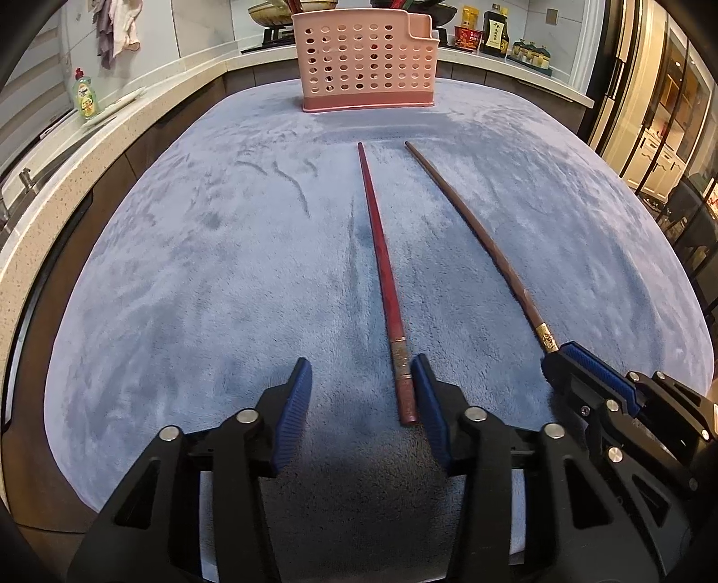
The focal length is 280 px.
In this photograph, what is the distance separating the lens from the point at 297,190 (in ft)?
0.65

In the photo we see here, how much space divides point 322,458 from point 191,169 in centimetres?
29.1

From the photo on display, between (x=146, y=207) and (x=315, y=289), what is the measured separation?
21.1 cm

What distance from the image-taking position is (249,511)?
1.68 inches

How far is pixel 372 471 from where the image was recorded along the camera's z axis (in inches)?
3.77

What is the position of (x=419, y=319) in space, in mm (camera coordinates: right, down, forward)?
(30, 14, 135)

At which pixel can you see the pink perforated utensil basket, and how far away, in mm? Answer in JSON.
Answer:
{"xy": [368, 63], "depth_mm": 255}

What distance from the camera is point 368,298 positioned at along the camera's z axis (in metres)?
0.14

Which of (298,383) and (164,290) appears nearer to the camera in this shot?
(298,383)

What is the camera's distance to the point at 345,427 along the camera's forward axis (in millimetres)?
107

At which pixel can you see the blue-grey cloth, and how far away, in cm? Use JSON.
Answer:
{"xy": [180, 292], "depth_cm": 14.6}

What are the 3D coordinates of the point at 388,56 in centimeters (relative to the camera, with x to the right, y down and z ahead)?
(3.7, -29.5, 25.3)

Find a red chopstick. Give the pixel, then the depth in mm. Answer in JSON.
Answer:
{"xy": [382, 251], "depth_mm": 157}

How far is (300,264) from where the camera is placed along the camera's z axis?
0.16 m

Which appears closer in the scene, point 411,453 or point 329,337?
point 411,453

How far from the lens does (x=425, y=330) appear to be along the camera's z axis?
131mm

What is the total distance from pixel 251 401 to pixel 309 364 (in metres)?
0.03

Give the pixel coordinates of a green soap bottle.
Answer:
(88,97)

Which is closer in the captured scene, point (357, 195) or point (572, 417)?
point (572, 417)

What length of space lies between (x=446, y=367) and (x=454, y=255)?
0.231 ft

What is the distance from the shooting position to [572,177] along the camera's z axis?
22.5 centimetres
